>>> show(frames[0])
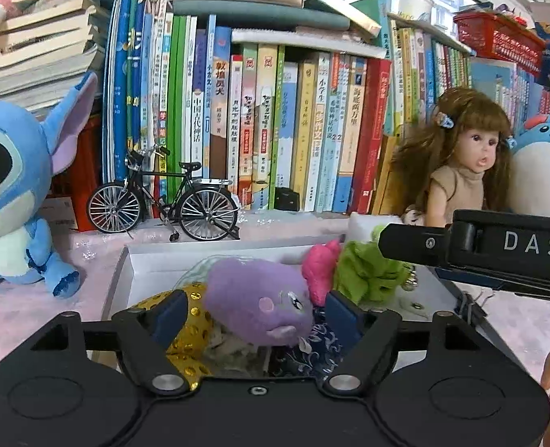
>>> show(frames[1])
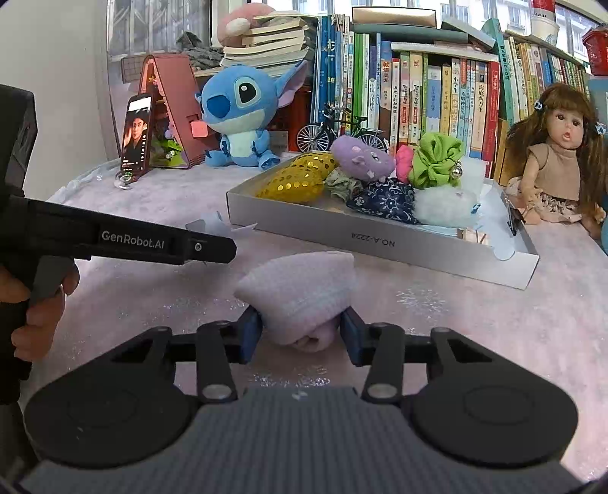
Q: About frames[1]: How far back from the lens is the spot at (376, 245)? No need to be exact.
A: About 23 centimetres from the camera.
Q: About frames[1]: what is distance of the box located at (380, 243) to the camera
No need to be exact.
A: Approximately 23 centimetres.
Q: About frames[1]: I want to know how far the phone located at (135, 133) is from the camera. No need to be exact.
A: I'd say 46 centimetres.
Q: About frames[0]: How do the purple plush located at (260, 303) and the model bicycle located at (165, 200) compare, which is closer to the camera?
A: Closer: the purple plush
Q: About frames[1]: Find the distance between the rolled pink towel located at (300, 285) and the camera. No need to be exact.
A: Estimated at 12 centimetres.
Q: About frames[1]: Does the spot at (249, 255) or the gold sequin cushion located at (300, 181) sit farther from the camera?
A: I think the gold sequin cushion located at (300, 181).
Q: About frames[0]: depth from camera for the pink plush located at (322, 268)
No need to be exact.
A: 22 centimetres from the camera.
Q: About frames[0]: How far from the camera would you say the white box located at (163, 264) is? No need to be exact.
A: It's 27 centimetres away.
